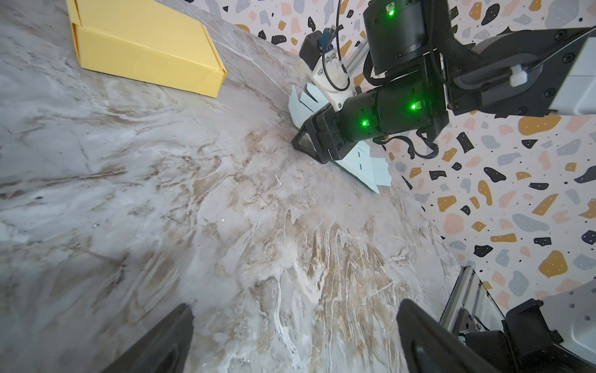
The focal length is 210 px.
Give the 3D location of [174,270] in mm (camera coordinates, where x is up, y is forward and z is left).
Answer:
(-61, 183, 105)

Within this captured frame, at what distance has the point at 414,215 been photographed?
554 millimetres

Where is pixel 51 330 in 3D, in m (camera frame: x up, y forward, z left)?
(-0.078, 0.130, 0.151)

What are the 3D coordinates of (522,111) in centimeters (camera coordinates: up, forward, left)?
(7.0, 18.4, -20.0)

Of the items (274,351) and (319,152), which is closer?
(274,351)

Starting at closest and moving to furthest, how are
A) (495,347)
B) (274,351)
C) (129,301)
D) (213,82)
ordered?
(129,301) < (274,351) < (213,82) < (495,347)

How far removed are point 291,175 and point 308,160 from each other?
67 mm

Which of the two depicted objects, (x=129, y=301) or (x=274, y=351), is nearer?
(x=129, y=301)

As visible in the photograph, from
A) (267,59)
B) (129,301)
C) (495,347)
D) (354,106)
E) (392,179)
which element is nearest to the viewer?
(129,301)

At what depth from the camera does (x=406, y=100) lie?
8.84 inches

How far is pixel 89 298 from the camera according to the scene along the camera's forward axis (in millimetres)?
146

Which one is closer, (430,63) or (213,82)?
(430,63)

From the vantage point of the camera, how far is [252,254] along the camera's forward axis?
0.233 meters

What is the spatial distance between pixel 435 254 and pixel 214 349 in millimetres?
534

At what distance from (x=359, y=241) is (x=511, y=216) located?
1.642ft

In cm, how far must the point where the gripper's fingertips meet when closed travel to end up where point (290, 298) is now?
15.1

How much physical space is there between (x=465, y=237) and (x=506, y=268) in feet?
0.364

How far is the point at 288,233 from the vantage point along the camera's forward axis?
0.277 meters

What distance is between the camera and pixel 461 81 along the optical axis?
0.614 ft

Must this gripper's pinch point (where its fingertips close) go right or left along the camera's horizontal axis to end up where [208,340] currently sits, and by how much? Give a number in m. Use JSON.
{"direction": "left", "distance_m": 0.070}

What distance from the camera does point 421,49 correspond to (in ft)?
0.662

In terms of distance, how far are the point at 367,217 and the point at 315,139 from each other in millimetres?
195

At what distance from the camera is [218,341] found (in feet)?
0.579

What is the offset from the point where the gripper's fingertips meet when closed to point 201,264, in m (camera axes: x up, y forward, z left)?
(-0.009, 0.104, 0.087)

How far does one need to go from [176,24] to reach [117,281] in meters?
0.303

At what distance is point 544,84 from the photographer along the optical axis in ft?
0.557

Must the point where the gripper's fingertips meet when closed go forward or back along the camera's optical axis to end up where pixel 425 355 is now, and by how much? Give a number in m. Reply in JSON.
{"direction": "back", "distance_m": 0.018}
